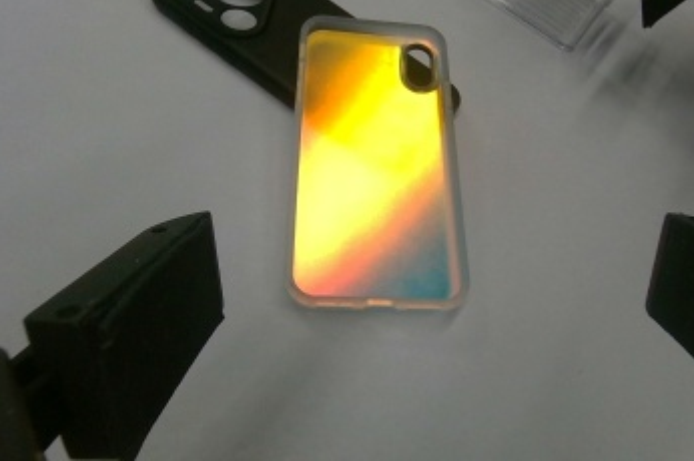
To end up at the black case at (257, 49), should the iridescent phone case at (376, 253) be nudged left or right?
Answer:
left
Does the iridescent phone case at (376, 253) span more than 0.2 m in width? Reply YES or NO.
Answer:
NO
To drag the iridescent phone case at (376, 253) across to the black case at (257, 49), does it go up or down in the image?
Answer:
up
